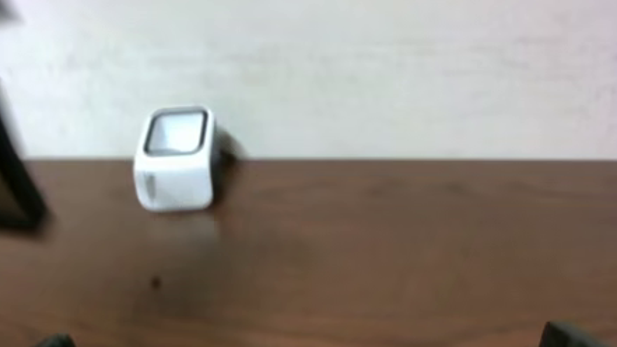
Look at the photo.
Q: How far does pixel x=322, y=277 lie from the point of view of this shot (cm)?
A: approx. 41 cm
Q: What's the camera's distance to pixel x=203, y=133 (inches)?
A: approx. 21 in
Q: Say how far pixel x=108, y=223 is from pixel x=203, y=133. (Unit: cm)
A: approx. 15 cm
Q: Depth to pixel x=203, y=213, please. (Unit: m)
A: approx. 0.52 m
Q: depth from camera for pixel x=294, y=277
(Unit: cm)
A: approx. 41 cm
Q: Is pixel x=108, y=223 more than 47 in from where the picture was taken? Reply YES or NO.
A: NO
